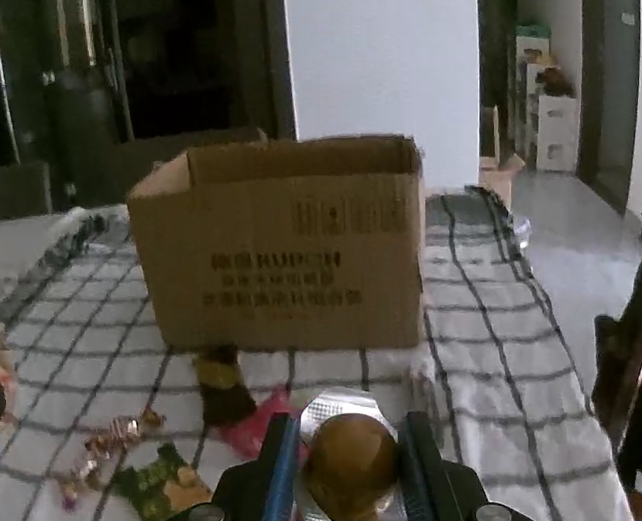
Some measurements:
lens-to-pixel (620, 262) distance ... 1.95m
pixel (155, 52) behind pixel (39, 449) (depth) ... 1.31m
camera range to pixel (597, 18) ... 2.64m
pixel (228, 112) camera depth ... 1.73m
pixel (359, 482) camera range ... 0.10m
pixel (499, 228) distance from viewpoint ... 0.59m
